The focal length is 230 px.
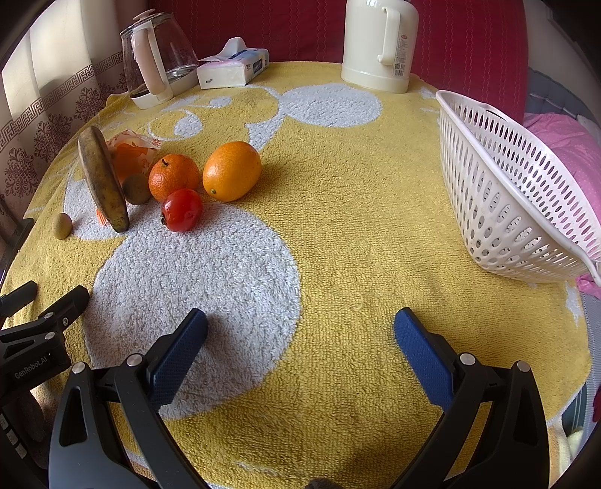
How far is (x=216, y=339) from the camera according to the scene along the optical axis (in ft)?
0.344

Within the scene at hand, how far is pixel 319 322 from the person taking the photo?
0.361 feet

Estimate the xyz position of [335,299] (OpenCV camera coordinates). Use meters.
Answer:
(0.020, 0.027, 0.116)

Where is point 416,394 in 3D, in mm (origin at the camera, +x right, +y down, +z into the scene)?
(58, 72, 84)

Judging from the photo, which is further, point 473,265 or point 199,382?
point 473,265

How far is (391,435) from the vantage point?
73mm

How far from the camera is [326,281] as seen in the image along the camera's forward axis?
0.122 metres

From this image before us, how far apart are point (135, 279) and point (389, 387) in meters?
0.162

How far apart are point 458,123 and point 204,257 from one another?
168 millimetres

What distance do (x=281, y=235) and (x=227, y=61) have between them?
34.7 centimetres

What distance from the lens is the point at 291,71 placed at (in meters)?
0.343

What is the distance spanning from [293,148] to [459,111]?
0.512 ft

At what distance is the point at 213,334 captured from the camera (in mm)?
107

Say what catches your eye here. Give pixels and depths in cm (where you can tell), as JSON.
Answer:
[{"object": "white basket", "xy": [515, 196]}, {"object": "mandarin", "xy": [174, 181], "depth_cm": 14.0}, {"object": "brown round fruit", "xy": [136, 189], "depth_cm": 15.0}]

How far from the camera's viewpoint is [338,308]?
0.371 ft

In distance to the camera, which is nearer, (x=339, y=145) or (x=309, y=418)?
(x=309, y=418)

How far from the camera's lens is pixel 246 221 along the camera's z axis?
14.8cm

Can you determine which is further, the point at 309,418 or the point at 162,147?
the point at 162,147
